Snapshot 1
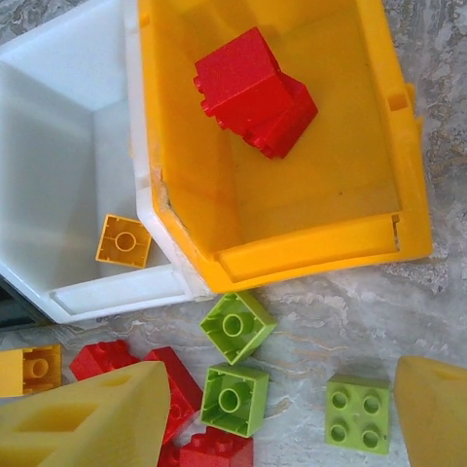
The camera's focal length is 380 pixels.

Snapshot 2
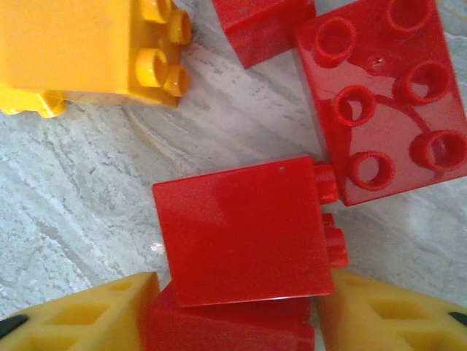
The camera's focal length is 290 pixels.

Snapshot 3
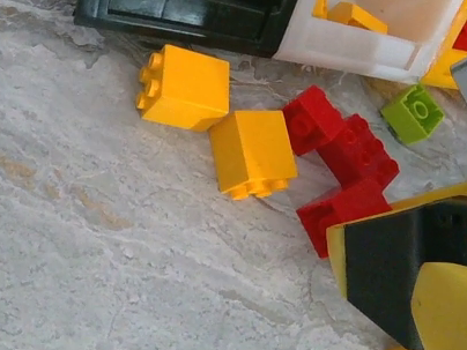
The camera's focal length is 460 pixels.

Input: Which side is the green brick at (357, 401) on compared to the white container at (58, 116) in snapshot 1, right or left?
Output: Right.
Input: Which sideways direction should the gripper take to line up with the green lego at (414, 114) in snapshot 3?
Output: Right.
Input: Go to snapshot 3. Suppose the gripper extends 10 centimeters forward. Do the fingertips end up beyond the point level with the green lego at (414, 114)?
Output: No.
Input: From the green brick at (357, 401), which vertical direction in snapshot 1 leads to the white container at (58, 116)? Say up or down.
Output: Up.
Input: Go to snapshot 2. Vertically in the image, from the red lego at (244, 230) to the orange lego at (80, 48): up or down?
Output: Up.
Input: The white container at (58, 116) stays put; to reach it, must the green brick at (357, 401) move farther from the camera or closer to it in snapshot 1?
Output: Farther.
